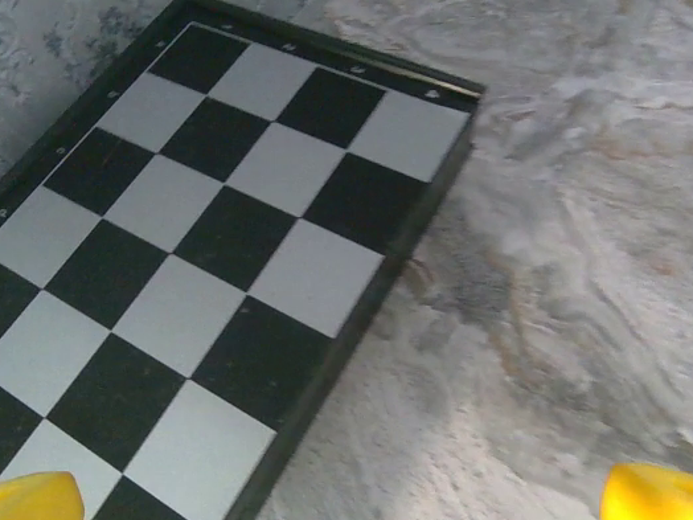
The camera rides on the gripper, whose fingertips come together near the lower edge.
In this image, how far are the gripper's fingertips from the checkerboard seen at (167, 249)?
158 mm
